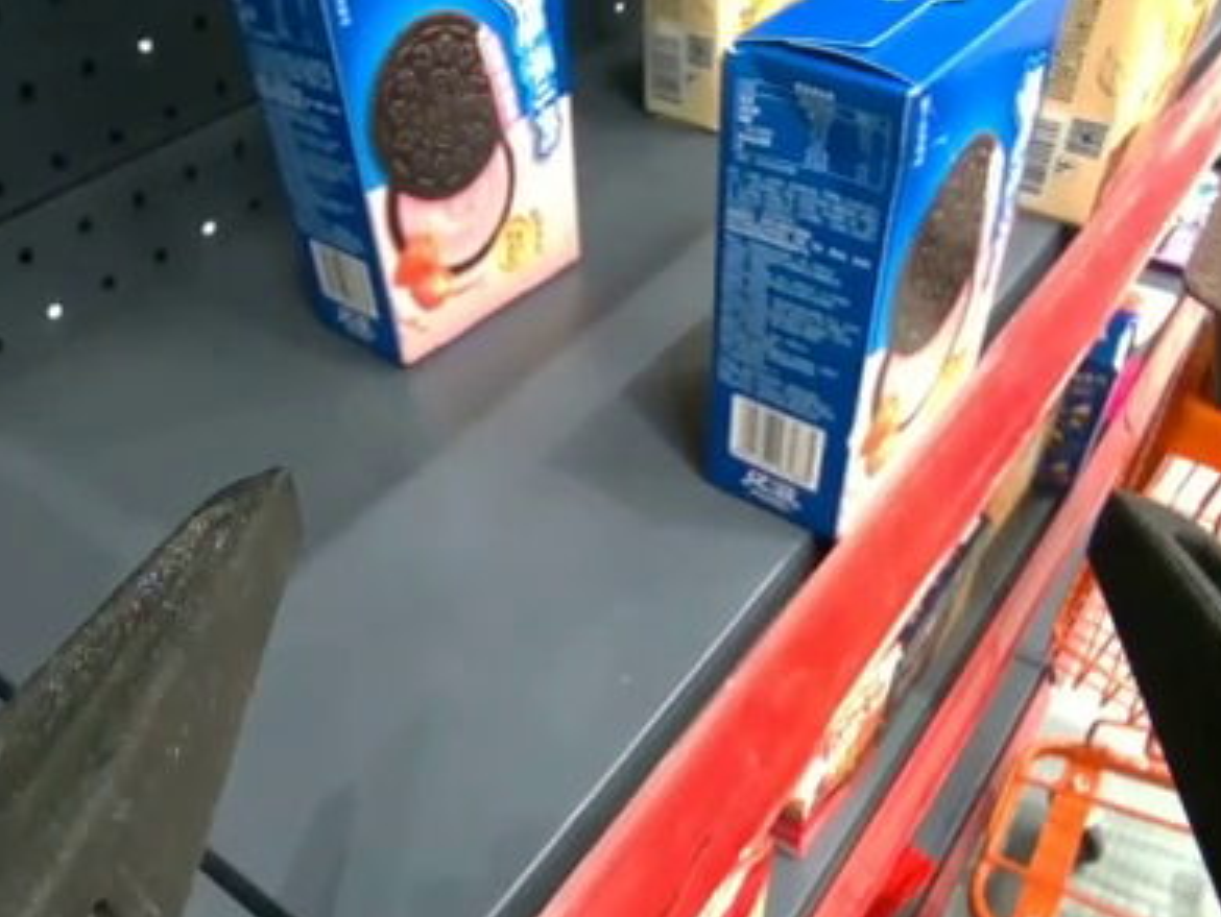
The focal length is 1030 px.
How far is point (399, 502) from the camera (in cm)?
30.7
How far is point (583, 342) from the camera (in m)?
0.356
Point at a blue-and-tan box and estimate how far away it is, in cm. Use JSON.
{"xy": [414, 86], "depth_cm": 30.9}
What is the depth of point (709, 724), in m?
0.264
